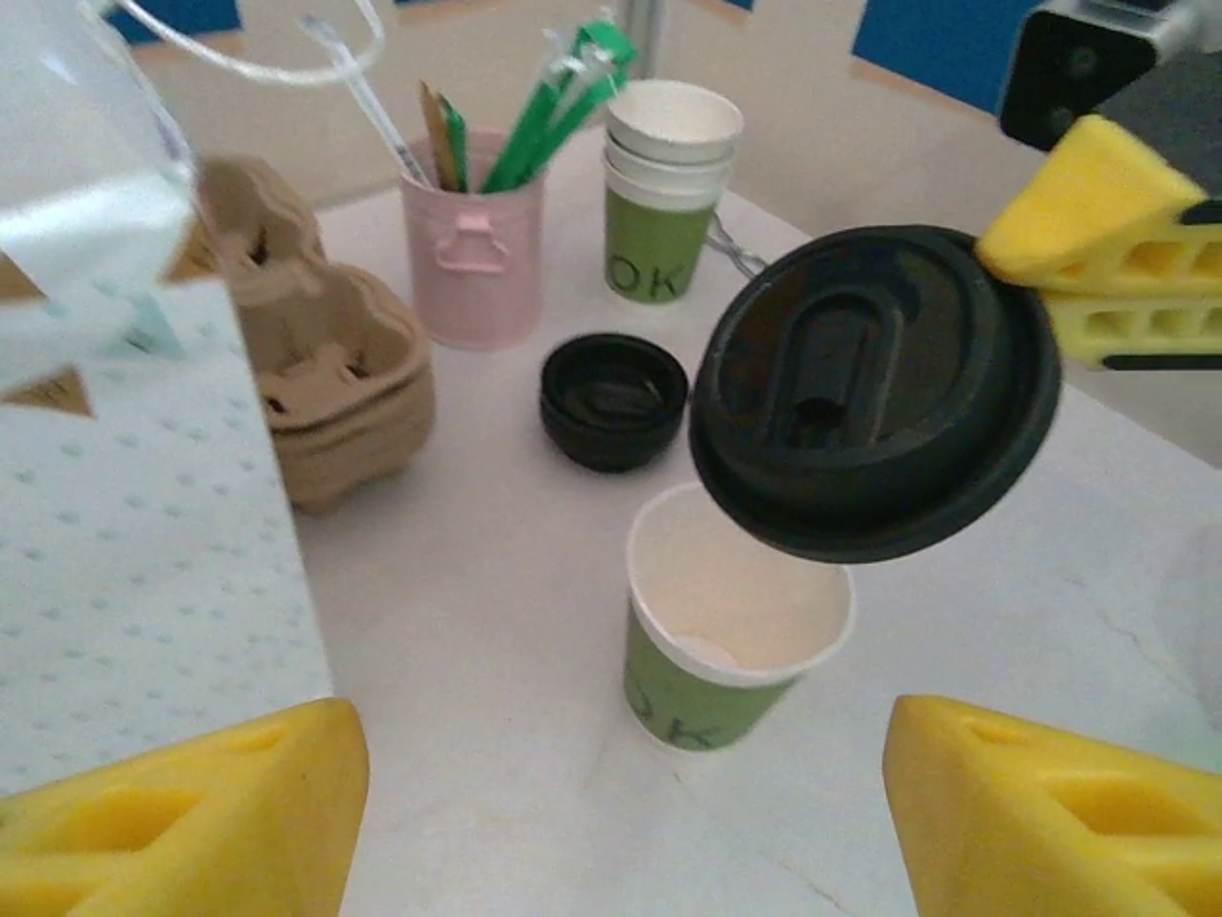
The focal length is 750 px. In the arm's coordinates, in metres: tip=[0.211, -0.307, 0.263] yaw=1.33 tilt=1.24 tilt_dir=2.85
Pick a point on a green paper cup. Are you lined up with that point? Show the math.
Green paper cup: pixel (655, 220)
Where the gripper would land, going straight down: below the picture
Gap right in the picture ~ 0.045 m
Gap up in the picture ~ 0.421 m
Picture right, in the arm's axes = (cos(yaw), sin(yaw)) = (cos(1.33), sin(1.33)) = (0.238, 0.971)
Picture up, in the arm's axes = (-sin(yaw), cos(yaw)) = (-0.971, 0.238)
Move = gap right * picture right + gap up * picture up = 0.045 * (0.238, 0.971) + 0.421 * (-0.971, 0.238) = (-0.398, 0.144) m
Target = tip + move = (0.211, -0.307) + (-0.398, 0.144) = (-0.187, -0.163) m
Length of the move = sqrt((-0.398)**2 + 0.144**2) = 0.423 m
Lined up (within 0.02 m)? 0.423 >= 0.02, so no
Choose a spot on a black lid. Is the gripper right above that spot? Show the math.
Black lid: pixel (881, 381)
Where the gripper would land, going straight down: below the picture
Gap right in the picture ~ 0.059 m
Gap up in the picture ~ 0.087 m
Picture right, in the arm's axes = (cos(yaw), sin(yaw)) = (cos(1.33), sin(1.33)) = (0.238, 0.971)
Picture up, in the arm's axes = (-sin(yaw), cos(yaw)) = (-0.971, 0.238)
Move = gap right * picture right + gap up * picture up = 0.059 * (0.238, 0.971) + 0.087 * (-0.971, 0.238) = (-0.070, 0.078) m
Target = tip + move = (0.211, -0.307) + (-0.070, 0.078) = (0.141, -0.229) m
Length of the move = sqrt((-0.070)**2 + 0.078**2) = 0.105 m
Lined up (within 0.02 m)? 0.105 >= 0.02, so no
